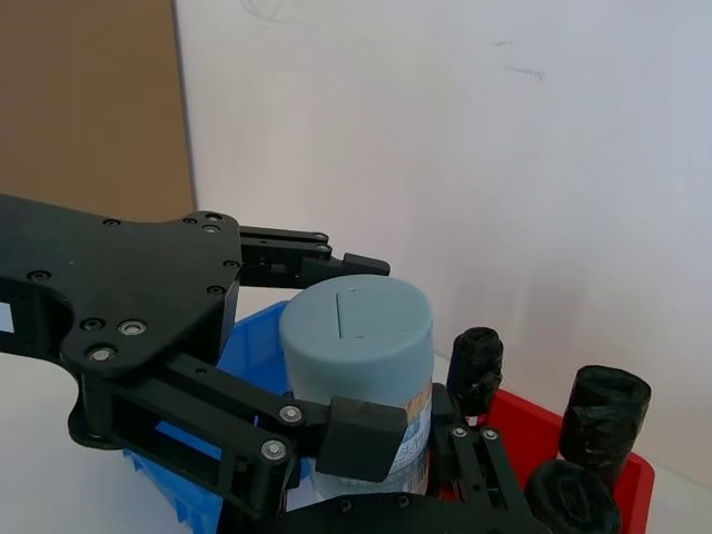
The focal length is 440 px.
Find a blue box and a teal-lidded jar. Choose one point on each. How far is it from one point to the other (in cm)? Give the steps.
Blue box: pixel (253, 356), depth: about 52.6 cm
Teal-lidded jar: pixel (357, 333), depth: about 12.8 cm
Gap across the image: about 15.0 cm
Depth gap = 52.6 - 12.8 = 39.8 cm
Distance = sqrt(gap across the image^2 + depth gap^2) = sqrt(15.0^2 + 39.8^2) = 42.5 cm
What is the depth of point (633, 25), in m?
0.349
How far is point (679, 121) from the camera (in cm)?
34.9
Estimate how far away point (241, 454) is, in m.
0.090
